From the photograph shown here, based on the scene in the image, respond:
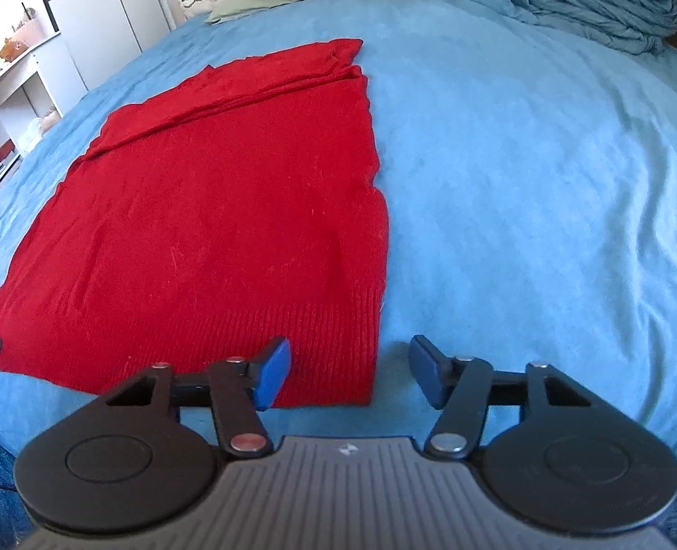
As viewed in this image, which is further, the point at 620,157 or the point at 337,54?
the point at 337,54

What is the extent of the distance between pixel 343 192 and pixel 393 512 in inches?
7.81

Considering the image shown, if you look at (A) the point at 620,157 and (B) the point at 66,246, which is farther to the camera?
(B) the point at 66,246

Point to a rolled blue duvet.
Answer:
[607,14]

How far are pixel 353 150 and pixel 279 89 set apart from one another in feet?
0.64

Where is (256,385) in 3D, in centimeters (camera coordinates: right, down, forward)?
(-2.2, 3.0, 8.7)

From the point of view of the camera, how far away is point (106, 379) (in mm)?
163

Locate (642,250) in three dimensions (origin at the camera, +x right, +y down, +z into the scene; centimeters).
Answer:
(17.5, -1.4, 13.8)

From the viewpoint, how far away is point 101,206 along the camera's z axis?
299 millimetres

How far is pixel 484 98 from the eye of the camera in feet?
0.93

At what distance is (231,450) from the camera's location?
0.06 m

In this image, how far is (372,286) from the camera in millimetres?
166

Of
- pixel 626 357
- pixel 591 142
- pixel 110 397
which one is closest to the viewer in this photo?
pixel 110 397

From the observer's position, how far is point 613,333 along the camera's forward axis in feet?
0.39

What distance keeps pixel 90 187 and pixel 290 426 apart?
1.357ft

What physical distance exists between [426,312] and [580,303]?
0.255 ft

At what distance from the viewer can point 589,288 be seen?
136 mm

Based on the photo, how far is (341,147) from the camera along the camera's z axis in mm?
258
